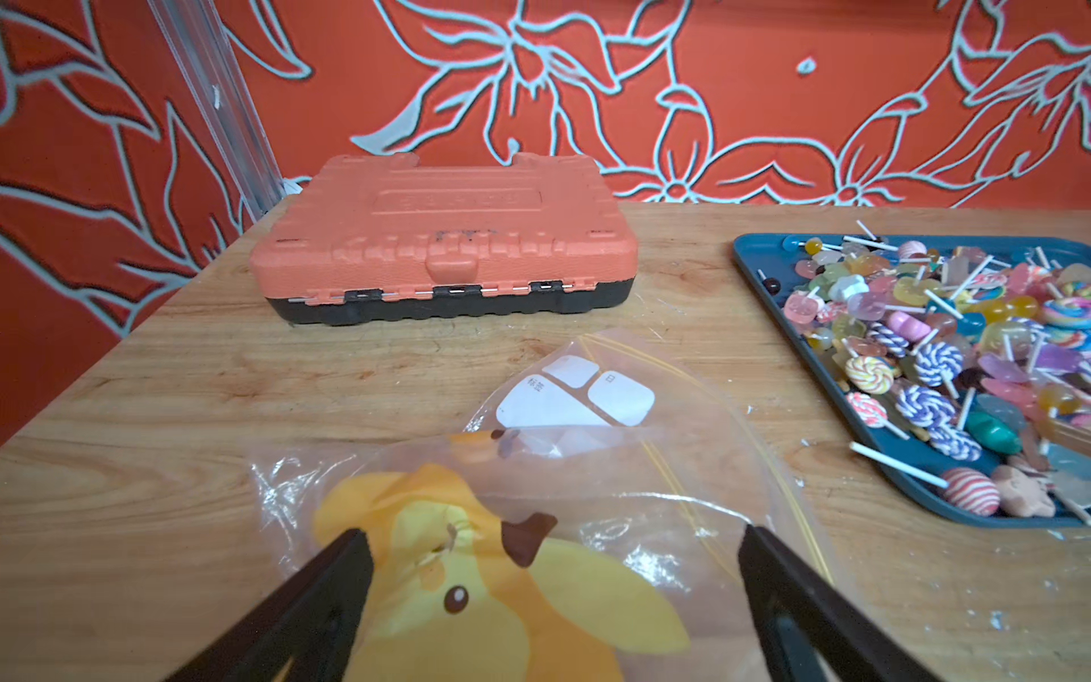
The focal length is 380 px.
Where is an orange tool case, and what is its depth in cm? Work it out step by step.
Location: (399, 240)
Opposite edges: (257, 244), (627, 225)
Span in pixels = √((627 − 257)² + (244 − 225)²) = 370 px
Actual span ≈ 25.4 cm
Distance = focal length × actual span / span in pixels = 380 × 25.4 / 370 = 26.1 cm
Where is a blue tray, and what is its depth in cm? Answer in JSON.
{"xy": [770, 254], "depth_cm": 37.7}
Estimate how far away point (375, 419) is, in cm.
22.7
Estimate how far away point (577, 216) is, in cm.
29.6
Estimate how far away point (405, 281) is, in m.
0.26
